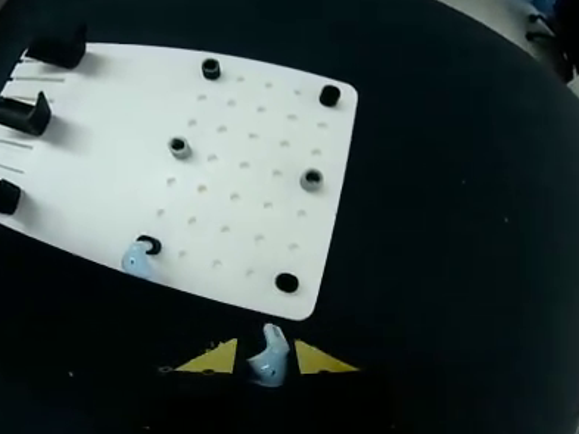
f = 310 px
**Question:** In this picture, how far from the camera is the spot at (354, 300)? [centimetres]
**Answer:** 18.3 centimeters

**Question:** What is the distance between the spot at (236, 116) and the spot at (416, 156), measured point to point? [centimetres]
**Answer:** 12.7 centimeters

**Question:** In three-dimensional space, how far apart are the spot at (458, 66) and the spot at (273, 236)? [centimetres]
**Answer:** 23.2 centimeters

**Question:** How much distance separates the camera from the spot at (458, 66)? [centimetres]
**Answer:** 23.3 centimeters

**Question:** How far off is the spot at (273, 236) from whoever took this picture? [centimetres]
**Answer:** 17.7 centimeters

